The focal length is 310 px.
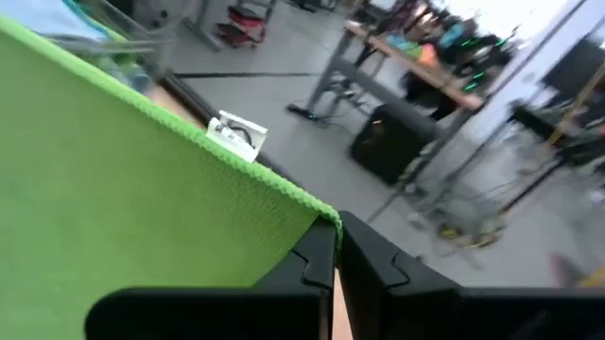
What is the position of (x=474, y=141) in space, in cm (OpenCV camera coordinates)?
(169.5, -31.9, 304.1)

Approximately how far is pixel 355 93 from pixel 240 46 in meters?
1.34

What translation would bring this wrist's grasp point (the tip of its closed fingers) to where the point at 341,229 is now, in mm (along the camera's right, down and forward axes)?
(1, -2, -19)

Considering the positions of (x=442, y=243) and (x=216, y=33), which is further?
(x=216, y=33)

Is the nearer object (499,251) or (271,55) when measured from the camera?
(499,251)

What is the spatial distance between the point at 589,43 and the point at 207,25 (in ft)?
10.12

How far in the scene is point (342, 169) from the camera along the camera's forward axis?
7.775 ft

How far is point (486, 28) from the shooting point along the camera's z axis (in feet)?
8.01

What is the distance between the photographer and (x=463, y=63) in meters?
2.52

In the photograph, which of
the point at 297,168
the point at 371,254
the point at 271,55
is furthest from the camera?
the point at 271,55

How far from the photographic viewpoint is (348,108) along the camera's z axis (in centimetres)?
316.9

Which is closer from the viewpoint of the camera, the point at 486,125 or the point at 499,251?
the point at 499,251

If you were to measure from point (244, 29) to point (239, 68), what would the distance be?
0.68 metres

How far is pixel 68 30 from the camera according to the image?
342 millimetres

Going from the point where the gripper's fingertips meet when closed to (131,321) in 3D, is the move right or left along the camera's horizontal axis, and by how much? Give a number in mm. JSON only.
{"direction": "left", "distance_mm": 31}

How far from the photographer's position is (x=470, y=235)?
2.41 meters

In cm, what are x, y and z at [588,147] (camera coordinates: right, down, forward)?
(198.5, -17.8, 212.2)

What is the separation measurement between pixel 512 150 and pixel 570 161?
3.146 ft

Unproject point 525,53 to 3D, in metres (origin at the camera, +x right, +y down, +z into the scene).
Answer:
(2.005, -1.088, 2.755)

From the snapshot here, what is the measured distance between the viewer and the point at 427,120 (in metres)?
2.33

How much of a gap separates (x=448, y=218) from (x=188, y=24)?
9.688 ft

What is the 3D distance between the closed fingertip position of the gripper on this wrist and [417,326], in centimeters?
6.3

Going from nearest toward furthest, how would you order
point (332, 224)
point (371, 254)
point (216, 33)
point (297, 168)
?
point (371, 254), point (332, 224), point (297, 168), point (216, 33)

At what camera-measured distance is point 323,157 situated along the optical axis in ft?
7.83

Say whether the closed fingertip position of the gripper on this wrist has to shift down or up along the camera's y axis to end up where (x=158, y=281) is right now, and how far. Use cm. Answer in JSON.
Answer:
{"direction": "down", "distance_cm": 2.5}

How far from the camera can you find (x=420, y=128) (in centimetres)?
219.9

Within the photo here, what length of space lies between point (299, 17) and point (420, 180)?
11.306ft
